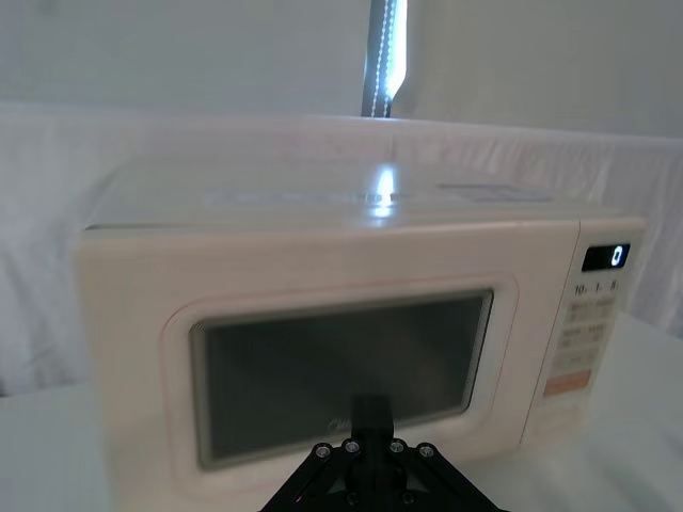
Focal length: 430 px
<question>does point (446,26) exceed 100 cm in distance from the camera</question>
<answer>Nope</answer>
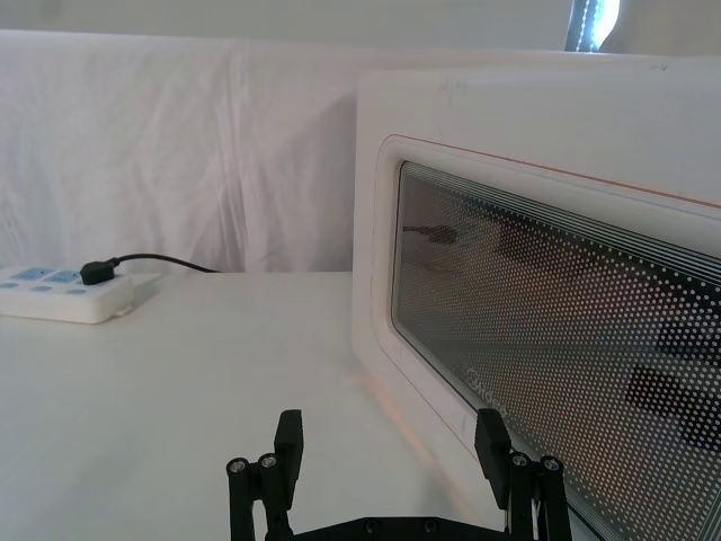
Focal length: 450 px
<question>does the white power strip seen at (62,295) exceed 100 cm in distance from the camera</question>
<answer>Nope</answer>
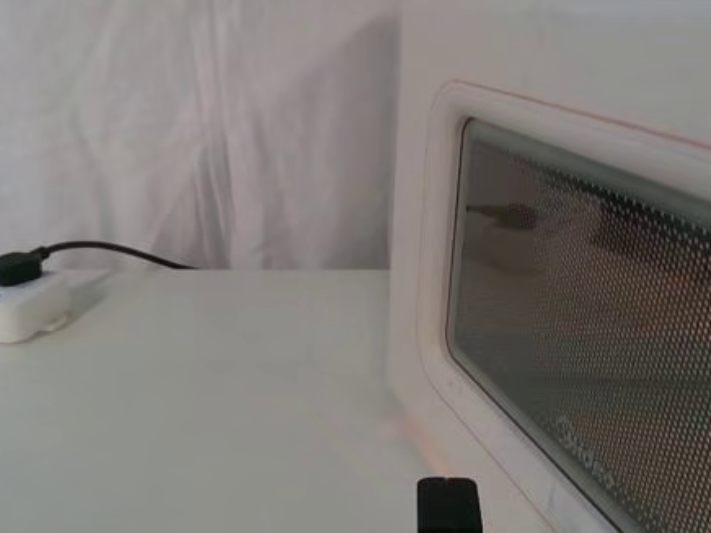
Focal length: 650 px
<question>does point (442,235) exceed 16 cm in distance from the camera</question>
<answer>Yep</answer>
